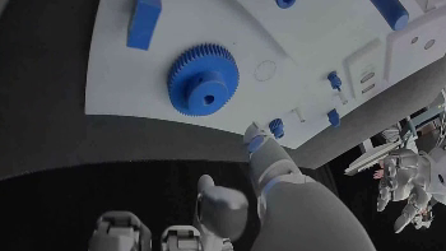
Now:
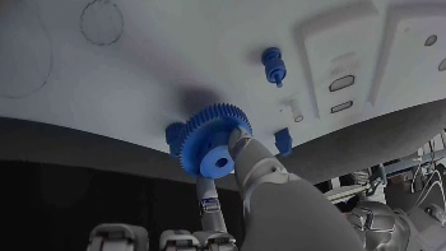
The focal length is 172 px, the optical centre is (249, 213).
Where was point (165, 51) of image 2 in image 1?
[286, 81]
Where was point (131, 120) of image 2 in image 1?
[253, 119]
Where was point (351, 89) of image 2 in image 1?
[372, 79]
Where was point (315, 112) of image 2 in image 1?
[352, 96]
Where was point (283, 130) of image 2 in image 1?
[332, 110]
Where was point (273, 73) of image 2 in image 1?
[335, 84]
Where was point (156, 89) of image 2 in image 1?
[274, 100]
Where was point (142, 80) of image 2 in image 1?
[270, 96]
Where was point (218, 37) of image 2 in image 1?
[310, 72]
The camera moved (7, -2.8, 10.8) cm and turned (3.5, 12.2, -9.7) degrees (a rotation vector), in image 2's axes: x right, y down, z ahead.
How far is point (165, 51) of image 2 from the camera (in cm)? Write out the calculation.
Same point in image 1: (286, 81)
Lens distortion: too large to triangulate
Estimated depth ≈ 7.4 cm
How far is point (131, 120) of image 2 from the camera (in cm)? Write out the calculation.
Same point in image 1: (253, 119)
Lens distortion: too large to triangulate
Estimated depth ≈ 11.3 cm
